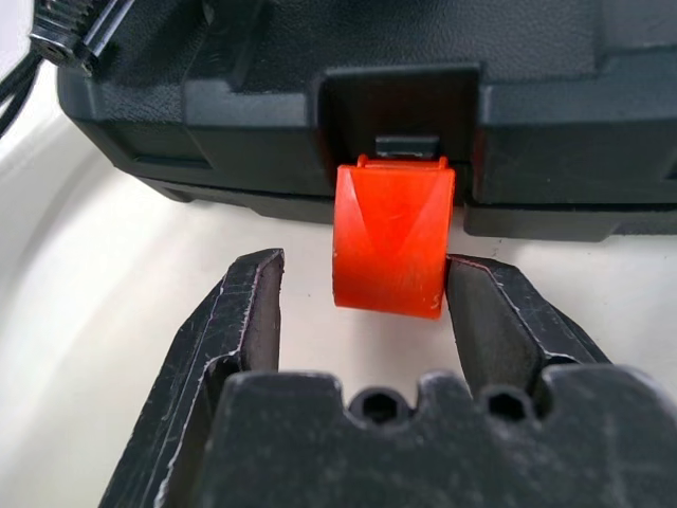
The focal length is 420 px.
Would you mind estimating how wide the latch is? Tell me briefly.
I'd estimate 1.1 in.
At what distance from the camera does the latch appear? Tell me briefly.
I'd say 3.9 in.
